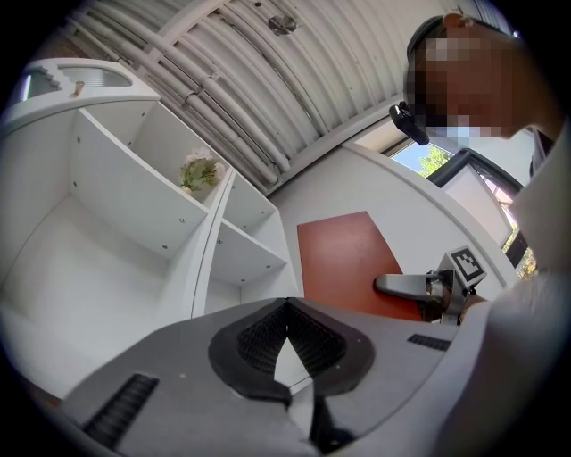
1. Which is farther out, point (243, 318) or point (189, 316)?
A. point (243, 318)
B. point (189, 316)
B.
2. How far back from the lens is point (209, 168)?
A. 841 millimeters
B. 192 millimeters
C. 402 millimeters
C.
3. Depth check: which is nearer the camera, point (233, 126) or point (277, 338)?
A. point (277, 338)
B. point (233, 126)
A.
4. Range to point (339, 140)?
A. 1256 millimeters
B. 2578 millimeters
A.
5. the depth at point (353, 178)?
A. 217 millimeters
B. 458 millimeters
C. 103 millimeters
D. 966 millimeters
D.
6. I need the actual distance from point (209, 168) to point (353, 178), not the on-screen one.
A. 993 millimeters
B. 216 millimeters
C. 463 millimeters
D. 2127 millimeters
A.
